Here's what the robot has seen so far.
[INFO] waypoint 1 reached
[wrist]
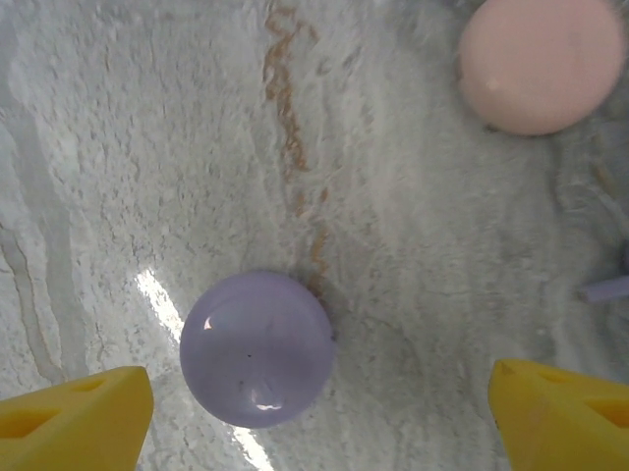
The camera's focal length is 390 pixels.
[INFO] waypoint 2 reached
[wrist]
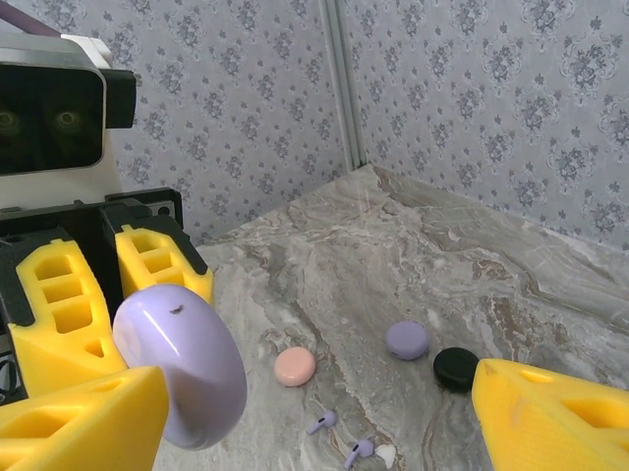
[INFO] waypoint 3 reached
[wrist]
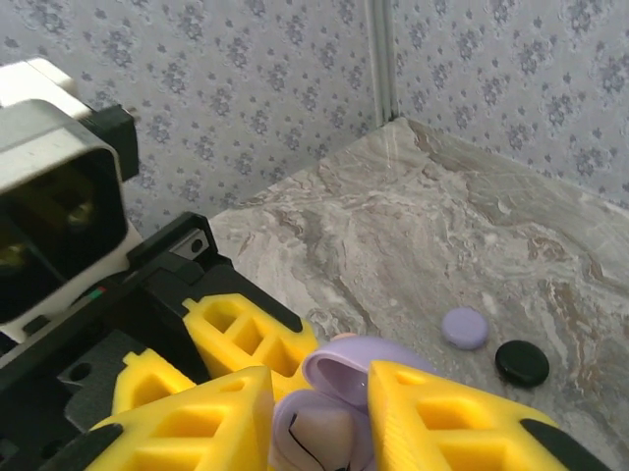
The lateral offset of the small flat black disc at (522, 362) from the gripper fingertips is 20.8cm to the right.
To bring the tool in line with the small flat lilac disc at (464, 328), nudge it right.
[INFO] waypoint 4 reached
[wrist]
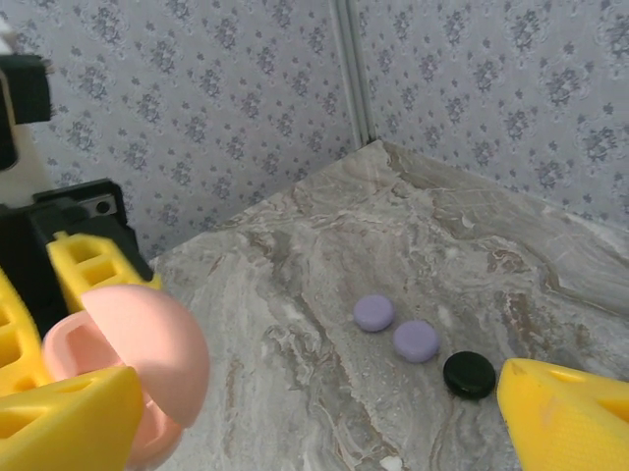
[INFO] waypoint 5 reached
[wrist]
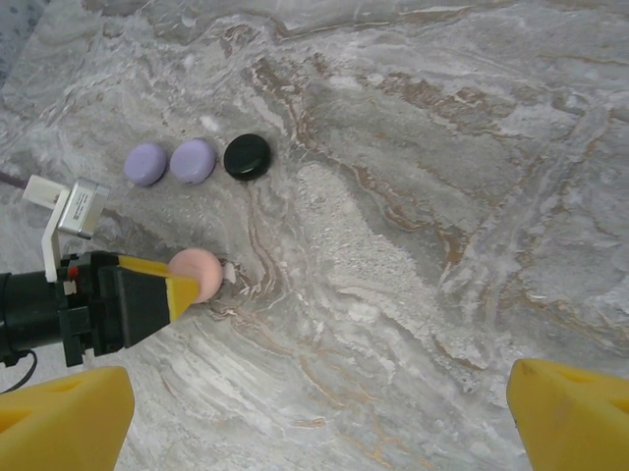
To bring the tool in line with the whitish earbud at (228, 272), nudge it left.
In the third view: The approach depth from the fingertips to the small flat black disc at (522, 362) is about 22.2cm.
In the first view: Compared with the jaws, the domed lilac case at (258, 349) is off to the left.
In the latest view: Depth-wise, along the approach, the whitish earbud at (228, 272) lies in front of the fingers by 23.9cm.
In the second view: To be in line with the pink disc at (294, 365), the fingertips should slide 2.4cm to the left.
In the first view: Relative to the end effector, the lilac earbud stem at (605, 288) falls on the right.
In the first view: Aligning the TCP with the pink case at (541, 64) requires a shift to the right.
